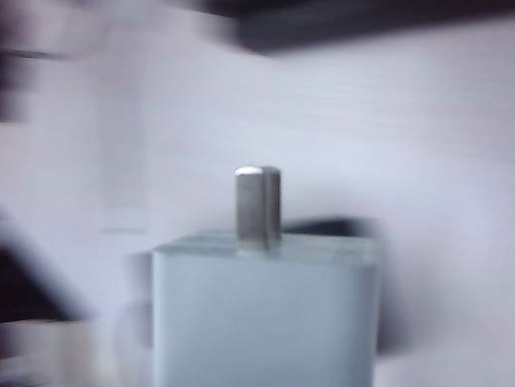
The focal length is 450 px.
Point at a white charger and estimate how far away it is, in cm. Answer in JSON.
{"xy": [262, 341], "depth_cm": 8.2}
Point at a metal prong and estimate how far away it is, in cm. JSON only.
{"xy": [257, 202], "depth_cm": 8.9}
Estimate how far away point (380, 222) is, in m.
0.24
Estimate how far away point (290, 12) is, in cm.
19.9
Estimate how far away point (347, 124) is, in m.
0.24
